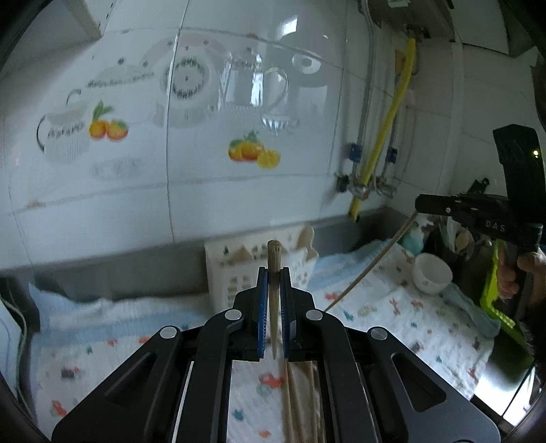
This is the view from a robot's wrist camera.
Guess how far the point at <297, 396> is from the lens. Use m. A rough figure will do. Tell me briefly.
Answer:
Measured from the camera, the point at <297, 396> is 0.22 metres away.
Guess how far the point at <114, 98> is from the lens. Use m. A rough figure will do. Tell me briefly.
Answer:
Measured from the camera, the point at <114, 98> is 0.19 metres away.
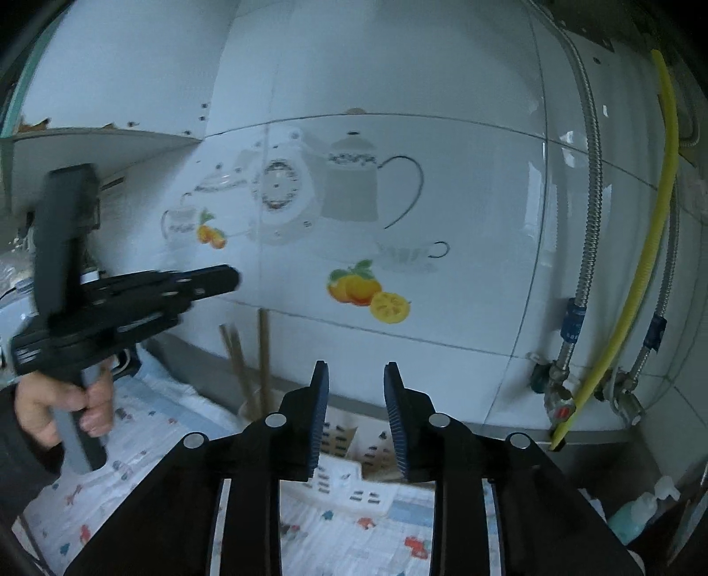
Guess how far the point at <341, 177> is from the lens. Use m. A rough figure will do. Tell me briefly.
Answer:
Measured from the camera, the point at <341, 177> is 0.28 metres away.
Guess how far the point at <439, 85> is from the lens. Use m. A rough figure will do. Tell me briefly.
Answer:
Measured from the camera, the point at <439, 85> is 0.22 metres away.
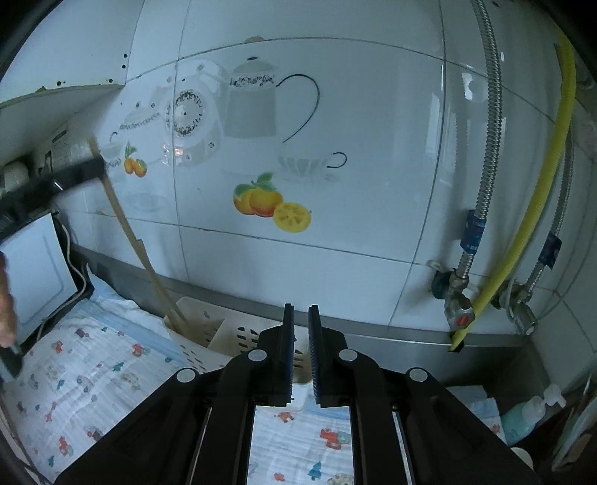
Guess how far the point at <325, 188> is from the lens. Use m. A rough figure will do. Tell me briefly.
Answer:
Measured from the camera, the point at <325, 188> is 0.25 metres away.
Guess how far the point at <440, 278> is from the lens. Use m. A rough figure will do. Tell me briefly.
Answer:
Measured from the camera, the point at <440, 278> is 0.25 metres away.
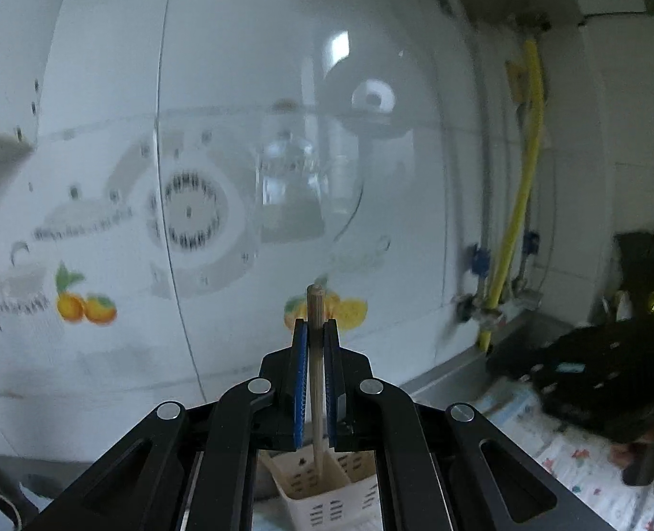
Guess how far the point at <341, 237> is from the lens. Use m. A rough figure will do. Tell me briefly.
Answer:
Measured from the camera, the point at <341, 237> is 0.30 metres away.
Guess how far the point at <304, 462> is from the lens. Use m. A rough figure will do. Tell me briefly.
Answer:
Measured from the camera, the point at <304, 462> is 0.27 metres away.
